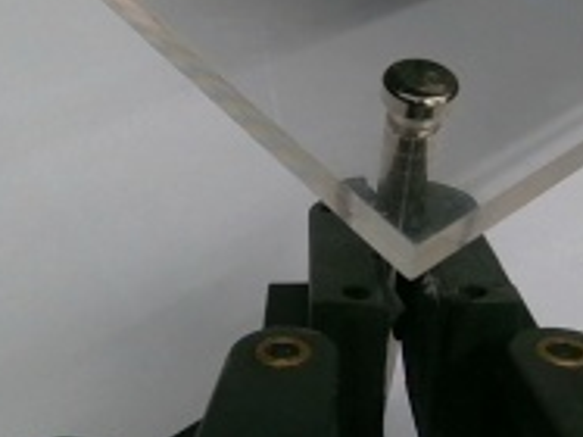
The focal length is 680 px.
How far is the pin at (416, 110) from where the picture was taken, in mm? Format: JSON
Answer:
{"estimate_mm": 77}
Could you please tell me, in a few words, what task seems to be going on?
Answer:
Possibly gripping or placing a metal pin
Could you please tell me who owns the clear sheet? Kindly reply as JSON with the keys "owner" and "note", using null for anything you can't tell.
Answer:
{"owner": null, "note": "The photo doesn't show who owns the clear sheet, so I can't tell."}
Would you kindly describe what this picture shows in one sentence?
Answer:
A shiny metal pin with a rounded head stands at the corner of a clear, thick-edged sheet, with black gripper jaws below it against a pale grey background.
